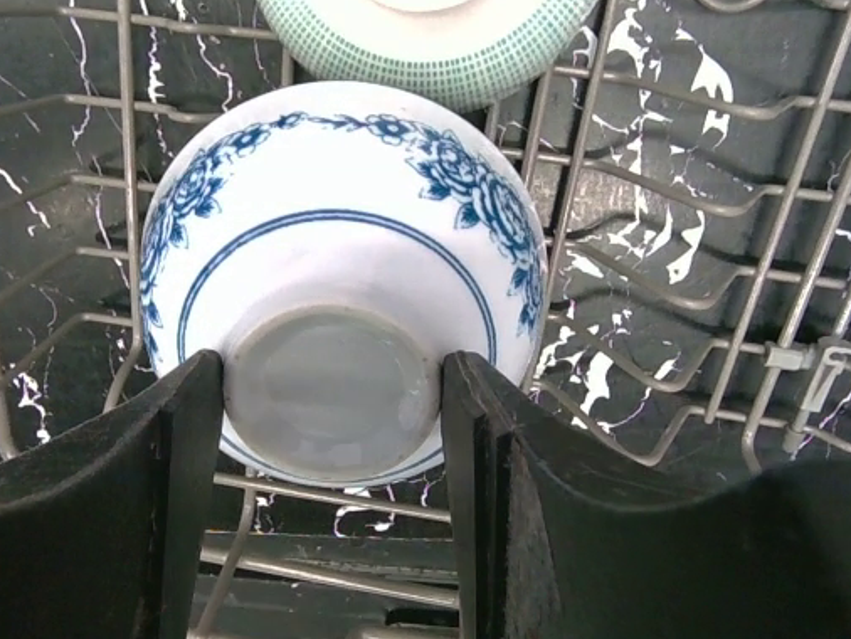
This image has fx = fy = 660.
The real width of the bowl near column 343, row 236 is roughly 9.9 centimeters.
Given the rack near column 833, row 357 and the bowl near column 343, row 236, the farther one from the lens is the rack.
